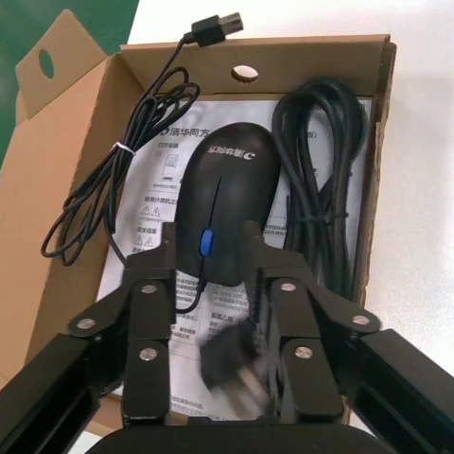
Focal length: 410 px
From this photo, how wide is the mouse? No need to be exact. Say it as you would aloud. six centimetres
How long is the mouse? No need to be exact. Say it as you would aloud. eleven centimetres
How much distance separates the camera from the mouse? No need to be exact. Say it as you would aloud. twenty-six centimetres
